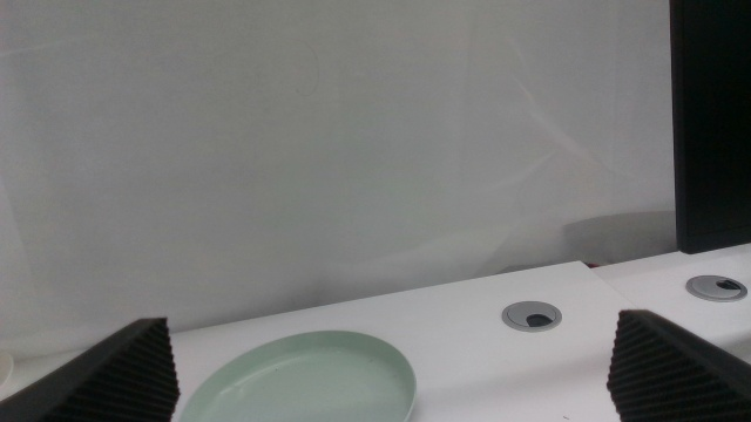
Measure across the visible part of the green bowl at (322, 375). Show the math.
Physical size ≈ 17.5 cm
Edge pixels: (211, 376), (414, 376)
Size in the image = 414 - 211 = 203 px
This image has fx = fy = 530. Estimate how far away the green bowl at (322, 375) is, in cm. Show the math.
Depth = focal length * physical size / size in the image = 530 * 17.5 / 203 = 45.7 cm
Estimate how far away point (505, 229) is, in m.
0.651
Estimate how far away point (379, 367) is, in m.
0.464
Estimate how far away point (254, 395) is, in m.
0.457
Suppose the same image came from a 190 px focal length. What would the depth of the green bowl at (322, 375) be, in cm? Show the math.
Depth = focal length * physical size / size in the image = 190 * 17.5 / 203 = 16.4 cm
